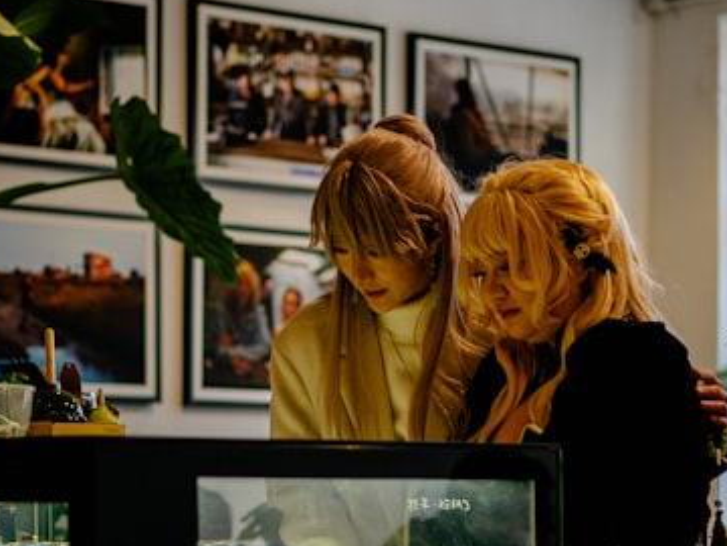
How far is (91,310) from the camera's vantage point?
323 inches

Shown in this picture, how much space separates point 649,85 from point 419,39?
1.66 meters

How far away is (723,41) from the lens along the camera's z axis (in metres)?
10.1

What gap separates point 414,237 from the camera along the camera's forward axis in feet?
12.1

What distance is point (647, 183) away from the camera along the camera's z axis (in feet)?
34.2

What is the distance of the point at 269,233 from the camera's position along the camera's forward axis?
882 centimetres

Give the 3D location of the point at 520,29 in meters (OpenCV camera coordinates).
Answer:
(0.77, -1.20, 9.83)

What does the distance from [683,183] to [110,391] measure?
3530 mm

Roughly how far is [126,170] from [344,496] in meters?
3.36

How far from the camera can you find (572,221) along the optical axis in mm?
3242

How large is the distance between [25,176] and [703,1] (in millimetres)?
3953

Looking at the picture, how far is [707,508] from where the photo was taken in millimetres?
3176

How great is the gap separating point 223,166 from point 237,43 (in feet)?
1.79

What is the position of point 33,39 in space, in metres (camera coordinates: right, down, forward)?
(-1.05, -0.74, 6.27)

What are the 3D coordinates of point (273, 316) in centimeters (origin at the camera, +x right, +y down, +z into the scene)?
(-40, 19, 879)

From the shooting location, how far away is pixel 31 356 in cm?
795

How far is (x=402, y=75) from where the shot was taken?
930 centimetres

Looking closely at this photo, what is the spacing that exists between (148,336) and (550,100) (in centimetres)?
267
